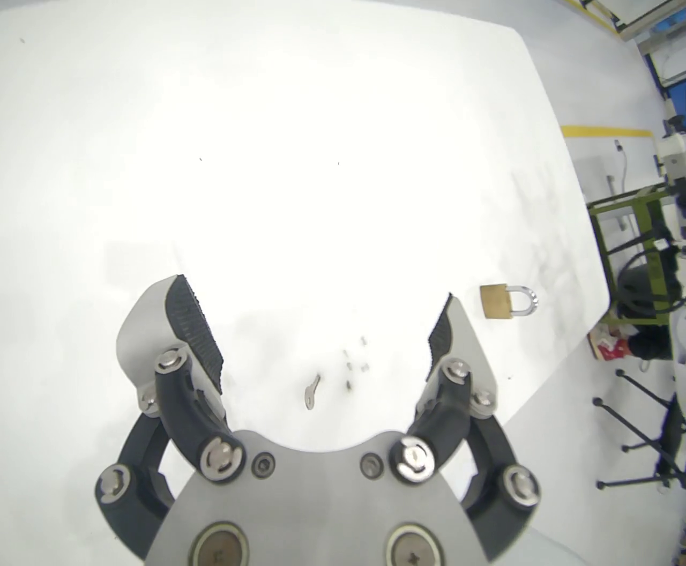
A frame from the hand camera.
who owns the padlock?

i can't tell who owns the padlock from the photo.

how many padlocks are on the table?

there's one padlock on the table.

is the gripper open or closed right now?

the gripper is open, with its two fingers spread apart.

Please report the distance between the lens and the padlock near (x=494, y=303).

320 mm.

